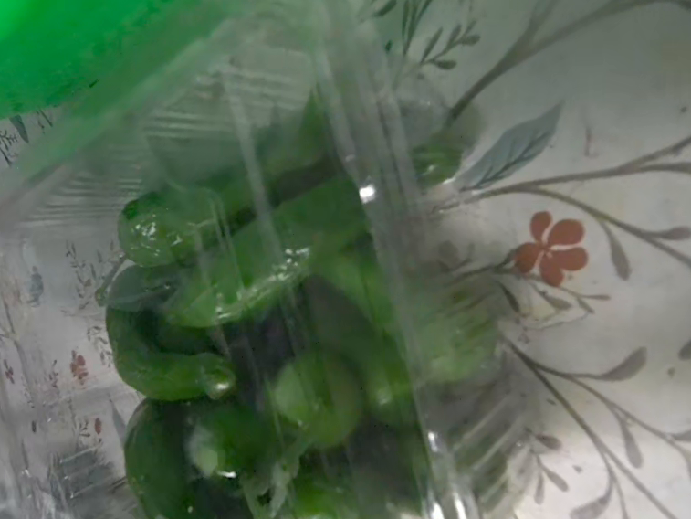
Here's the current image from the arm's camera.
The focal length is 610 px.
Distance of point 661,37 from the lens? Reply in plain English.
Approximately 4.8 inches.
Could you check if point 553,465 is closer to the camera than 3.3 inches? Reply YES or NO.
NO.
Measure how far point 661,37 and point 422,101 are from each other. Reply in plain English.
It's about 2.1 inches.
